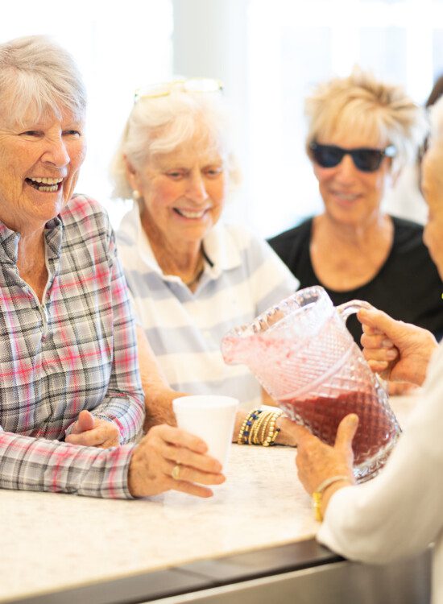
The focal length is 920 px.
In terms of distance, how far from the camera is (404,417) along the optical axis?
200cm

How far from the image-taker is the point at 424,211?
5078mm

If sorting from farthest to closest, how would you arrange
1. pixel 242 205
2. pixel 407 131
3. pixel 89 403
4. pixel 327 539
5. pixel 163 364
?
1. pixel 242 205
2. pixel 407 131
3. pixel 163 364
4. pixel 89 403
5. pixel 327 539

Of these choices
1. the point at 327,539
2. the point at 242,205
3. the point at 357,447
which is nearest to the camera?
the point at 327,539

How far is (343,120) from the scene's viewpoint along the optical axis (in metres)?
3.21

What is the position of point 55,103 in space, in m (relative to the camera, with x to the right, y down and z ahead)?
(-0.32, -0.38, 1.76)

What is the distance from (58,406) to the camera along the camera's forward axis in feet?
5.93

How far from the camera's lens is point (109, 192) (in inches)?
112

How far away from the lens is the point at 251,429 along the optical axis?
6.11 ft

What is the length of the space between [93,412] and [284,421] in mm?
547

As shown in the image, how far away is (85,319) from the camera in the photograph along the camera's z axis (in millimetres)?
1890

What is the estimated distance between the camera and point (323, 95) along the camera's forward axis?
10.8ft

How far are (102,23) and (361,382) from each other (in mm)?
3614

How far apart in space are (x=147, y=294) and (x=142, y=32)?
2531 mm

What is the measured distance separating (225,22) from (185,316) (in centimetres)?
253

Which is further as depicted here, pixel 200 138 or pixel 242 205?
pixel 242 205

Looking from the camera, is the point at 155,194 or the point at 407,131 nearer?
the point at 155,194

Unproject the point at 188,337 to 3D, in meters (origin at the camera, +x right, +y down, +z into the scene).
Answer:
(-0.09, 0.10, 2.59)

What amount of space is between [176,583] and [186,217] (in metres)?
1.65

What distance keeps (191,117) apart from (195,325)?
59 cm

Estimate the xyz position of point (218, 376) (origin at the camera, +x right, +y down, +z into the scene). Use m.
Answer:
(-0.01, 0.21, 2.59)

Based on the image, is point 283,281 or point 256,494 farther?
point 283,281

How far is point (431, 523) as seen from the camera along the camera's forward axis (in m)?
1.15
